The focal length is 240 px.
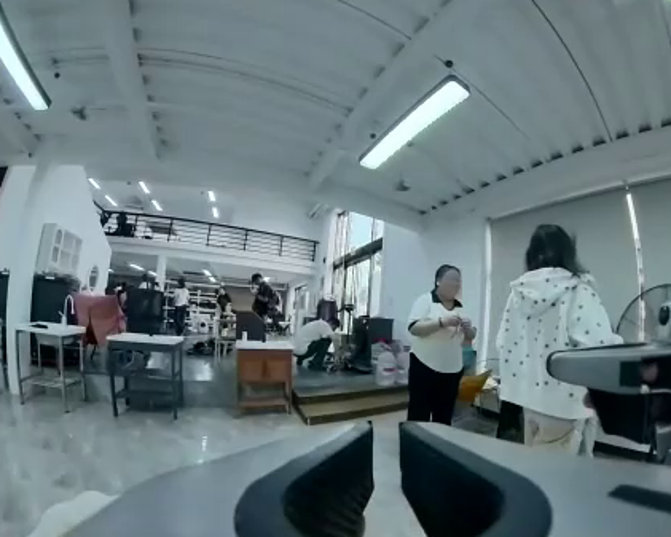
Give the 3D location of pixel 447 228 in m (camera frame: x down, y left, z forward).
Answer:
(-0.668, -1.732, 3.529)

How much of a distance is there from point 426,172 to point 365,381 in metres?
2.981

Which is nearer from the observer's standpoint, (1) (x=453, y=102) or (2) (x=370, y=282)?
(1) (x=453, y=102)

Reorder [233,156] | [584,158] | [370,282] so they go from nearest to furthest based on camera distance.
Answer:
[584,158] → [233,156] → [370,282]

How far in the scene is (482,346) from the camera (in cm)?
264.3

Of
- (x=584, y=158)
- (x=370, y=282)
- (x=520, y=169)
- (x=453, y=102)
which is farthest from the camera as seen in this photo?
(x=370, y=282)

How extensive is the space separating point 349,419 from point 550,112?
3.715 m

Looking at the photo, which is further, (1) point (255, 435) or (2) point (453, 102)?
(1) point (255, 435)

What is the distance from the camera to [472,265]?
2.984 meters

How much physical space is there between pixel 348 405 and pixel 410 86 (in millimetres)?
3296

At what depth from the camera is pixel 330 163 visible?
8.657 feet

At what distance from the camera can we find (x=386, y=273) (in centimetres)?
488.2

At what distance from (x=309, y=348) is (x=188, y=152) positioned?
10.559 ft

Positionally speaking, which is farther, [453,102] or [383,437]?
[383,437]

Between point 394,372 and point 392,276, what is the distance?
199.7cm

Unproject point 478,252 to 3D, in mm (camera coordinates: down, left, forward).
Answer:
(-262, -1940, 2925)

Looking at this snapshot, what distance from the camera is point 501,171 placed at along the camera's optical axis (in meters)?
2.416

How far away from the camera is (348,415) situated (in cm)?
243.3

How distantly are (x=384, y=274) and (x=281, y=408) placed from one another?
3.231 meters

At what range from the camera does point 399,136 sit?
1.818 m

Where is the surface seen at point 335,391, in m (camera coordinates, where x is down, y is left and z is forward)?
(1.546, 0.040, 2.821)

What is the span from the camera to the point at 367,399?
281.9 cm

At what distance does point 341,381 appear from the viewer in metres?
3.182
